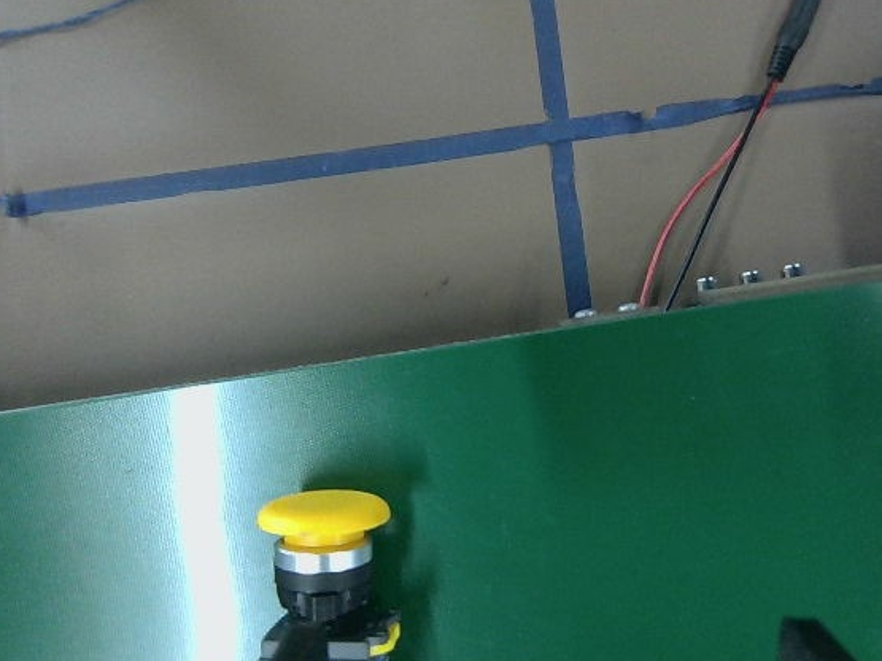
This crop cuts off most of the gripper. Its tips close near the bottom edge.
(1) Is the yellow-capped button near x=317, y=521 left or right of the gripper, and by how much? Use millimetres. Number only. Count right as positive.
Solution: -68
(2) Estimate how far from the lens the yellow-capped button near x=317, y=521 is. Use millimetres. Number only.
Solution: 229
